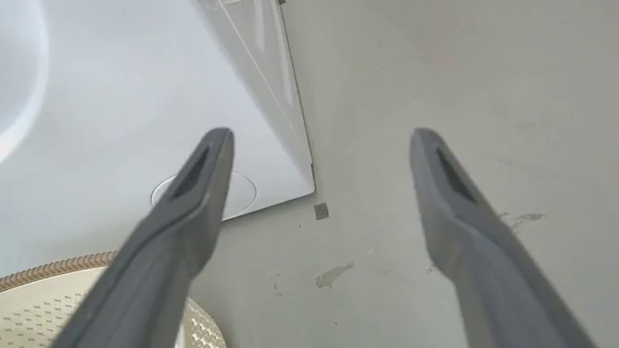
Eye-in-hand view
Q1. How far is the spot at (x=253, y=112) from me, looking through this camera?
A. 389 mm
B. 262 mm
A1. A.

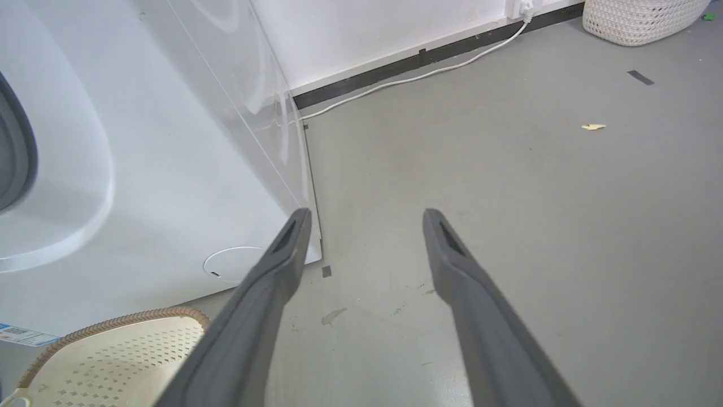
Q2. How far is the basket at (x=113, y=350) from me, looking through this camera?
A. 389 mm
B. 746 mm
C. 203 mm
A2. A.

